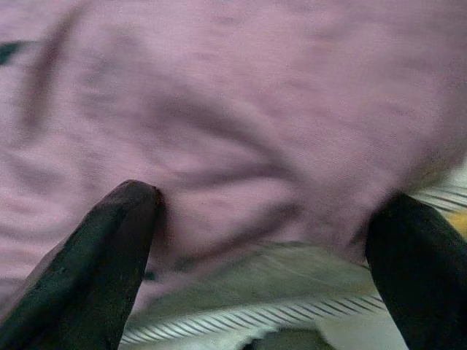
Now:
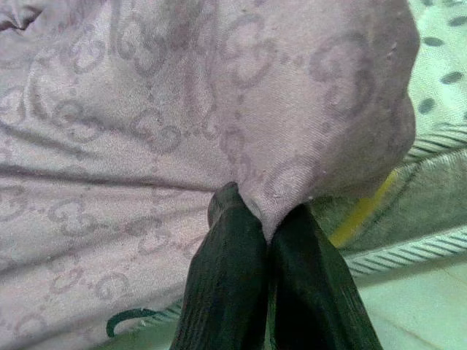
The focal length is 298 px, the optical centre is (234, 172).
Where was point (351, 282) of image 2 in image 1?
on the gripper
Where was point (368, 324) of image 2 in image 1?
on the gripper
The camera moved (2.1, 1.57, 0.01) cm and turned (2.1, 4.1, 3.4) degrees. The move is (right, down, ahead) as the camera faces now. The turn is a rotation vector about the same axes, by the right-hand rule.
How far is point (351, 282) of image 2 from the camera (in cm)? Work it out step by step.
Match in image 1: it moves with the camera, so can't triangulate
Depth by eye ≈ 6.4 cm
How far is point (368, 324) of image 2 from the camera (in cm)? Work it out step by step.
Match in image 1: it moves with the camera, so can't triangulate
Depth by eye ≈ 5.8 cm
